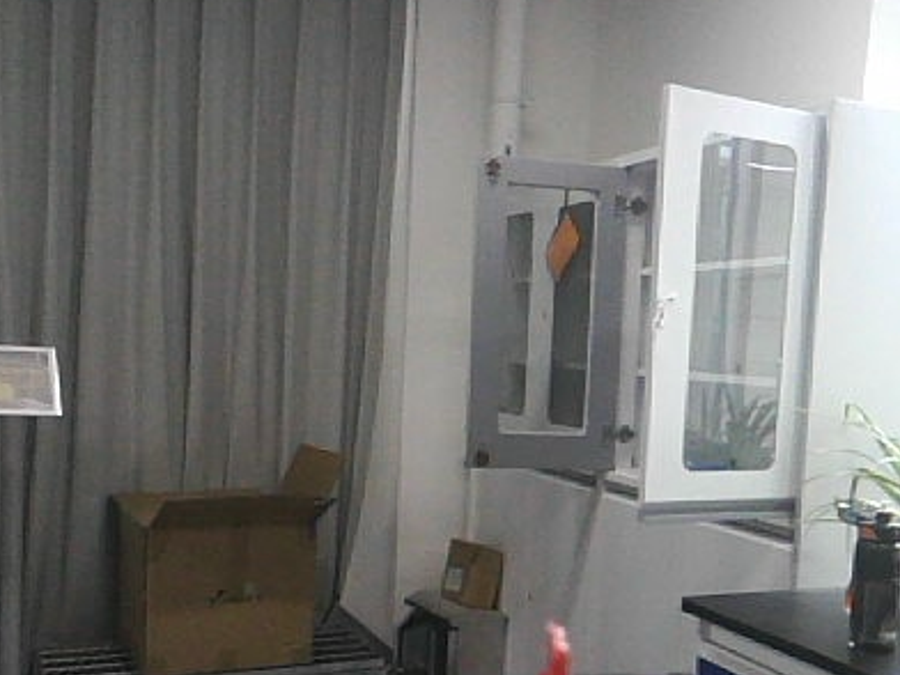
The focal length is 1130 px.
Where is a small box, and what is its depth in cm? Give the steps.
Pixel: (216, 563)
Edges: (227, 489), (236, 668)
Apparent size = √((236 − 227)² + (668 − 489)²) = 179 px
Real size ≈ 52.3 cm
Depth = focal length × real size / apparent size = 1130 × 52.3 / 179 = 330.2 cm
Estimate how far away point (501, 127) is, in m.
3.76
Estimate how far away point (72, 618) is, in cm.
359.1
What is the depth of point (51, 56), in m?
3.32
